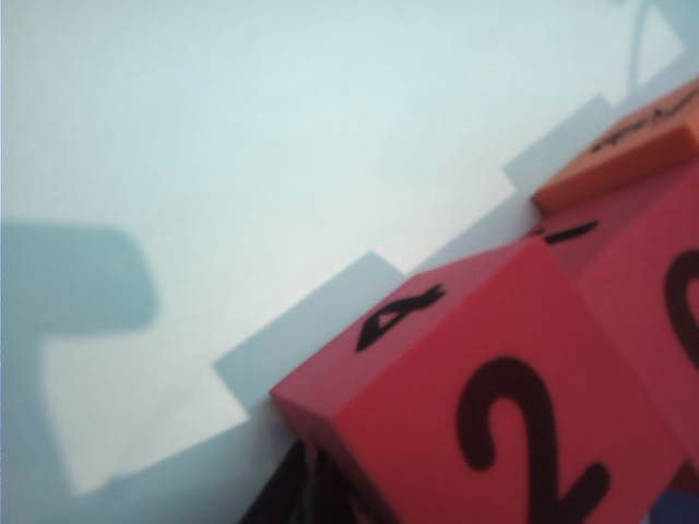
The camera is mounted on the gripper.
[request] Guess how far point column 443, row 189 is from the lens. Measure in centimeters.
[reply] 15.1
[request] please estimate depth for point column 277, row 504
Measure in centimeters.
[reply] 7.8
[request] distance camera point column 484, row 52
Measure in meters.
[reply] 0.163
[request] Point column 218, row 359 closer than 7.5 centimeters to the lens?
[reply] no
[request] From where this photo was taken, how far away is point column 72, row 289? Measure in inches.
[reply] 4.5
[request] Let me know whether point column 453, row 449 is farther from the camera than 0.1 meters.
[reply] no
